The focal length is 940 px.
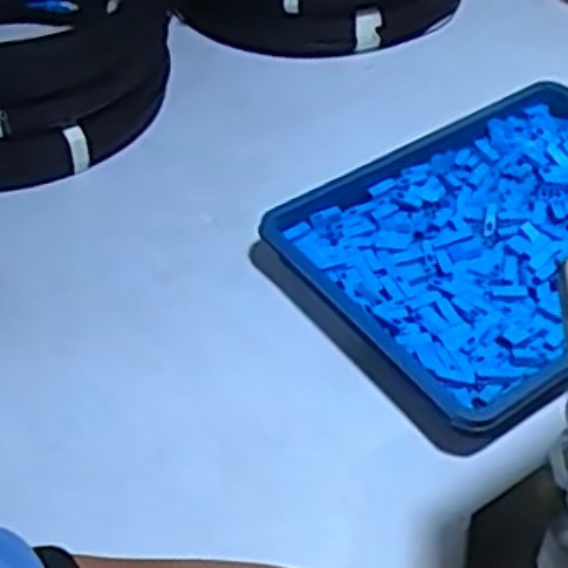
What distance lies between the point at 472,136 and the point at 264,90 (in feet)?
0.668

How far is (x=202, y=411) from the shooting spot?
631 millimetres

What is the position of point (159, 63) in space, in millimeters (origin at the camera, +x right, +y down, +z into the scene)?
(-107, -189, 805)

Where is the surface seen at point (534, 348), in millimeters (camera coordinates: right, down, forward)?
(166, 43, 638)

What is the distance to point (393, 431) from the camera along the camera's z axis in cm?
61.6

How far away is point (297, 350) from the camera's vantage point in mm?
662

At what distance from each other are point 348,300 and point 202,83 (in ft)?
0.968

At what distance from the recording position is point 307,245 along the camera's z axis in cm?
71.0

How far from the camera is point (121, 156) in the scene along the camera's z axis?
31.46 inches

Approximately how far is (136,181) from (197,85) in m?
0.127

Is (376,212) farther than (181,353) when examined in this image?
Yes

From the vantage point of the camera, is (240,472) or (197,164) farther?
(197,164)

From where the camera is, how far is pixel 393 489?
58.8cm

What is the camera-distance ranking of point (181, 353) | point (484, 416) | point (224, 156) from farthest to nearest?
point (224, 156) → point (181, 353) → point (484, 416)

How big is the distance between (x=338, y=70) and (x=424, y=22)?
0.314 feet

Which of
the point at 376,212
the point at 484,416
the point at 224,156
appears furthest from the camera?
the point at 224,156

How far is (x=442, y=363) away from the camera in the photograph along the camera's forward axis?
633 millimetres

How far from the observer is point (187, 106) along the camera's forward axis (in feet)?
2.772

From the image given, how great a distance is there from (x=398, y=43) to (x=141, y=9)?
27.1cm

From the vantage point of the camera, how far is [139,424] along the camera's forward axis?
0.620m

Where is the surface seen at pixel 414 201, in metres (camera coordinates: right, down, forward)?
(0.103, -0.065, 0.749)

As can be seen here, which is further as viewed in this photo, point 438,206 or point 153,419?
point 438,206

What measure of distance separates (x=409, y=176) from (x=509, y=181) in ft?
0.257
